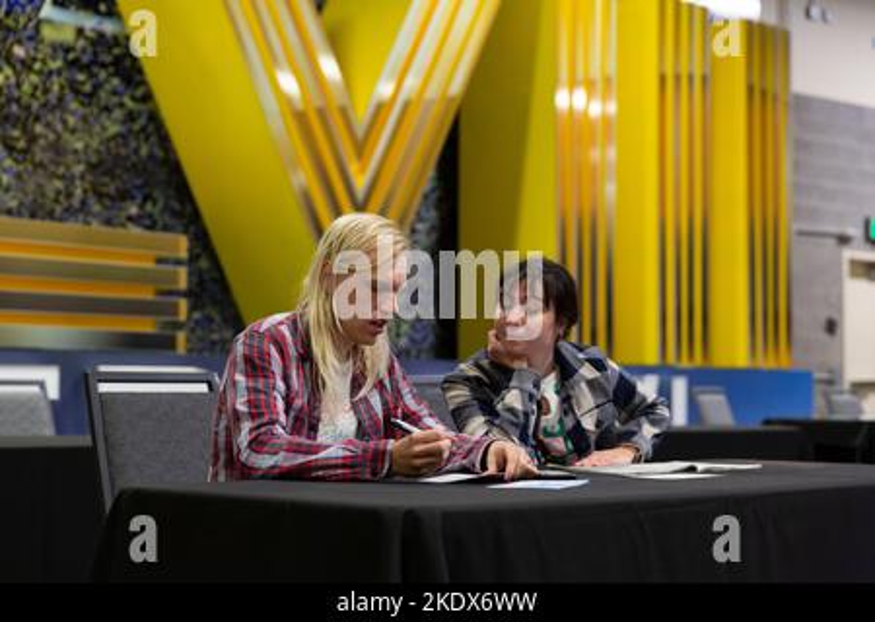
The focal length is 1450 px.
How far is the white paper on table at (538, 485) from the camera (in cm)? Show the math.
Edges: (489, 485), (586, 483)
Physical size ≈ 13.8 cm
Apparent size = √((586 - 489)² + (485 - 483)²) = 97 px
Distance = focal length × physical size / apparent size = 1450 × 13.8 / 97 = 206.3 cm
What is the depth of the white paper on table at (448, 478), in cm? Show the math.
Edges: (418, 481), (479, 476)
Physical size ≈ 9.1 cm
Apparent size = √((479 - 418)² + (481 - 476)²) = 61 px
Distance = focal length × physical size / apparent size = 1450 × 9.1 / 61 = 216.3 cm
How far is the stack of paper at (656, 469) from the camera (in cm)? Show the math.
Edges: (567, 472), (762, 464)
Physical size ≈ 32.8 cm
Apparent size = √((762 - 567)² + (472 - 464)²) = 195 px
Distance = focal length × physical size / apparent size = 1450 × 32.8 / 195 = 243.9 cm
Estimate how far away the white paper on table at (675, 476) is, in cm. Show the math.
Edges: (633, 477), (720, 474)
Physical size ≈ 13.8 cm
Apparent size = √((720 - 633)² + (477 - 474)²) = 87 px
Distance = focal length × physical size / apparent size = 1450 × 13.8 / 87 = 230.0 cm
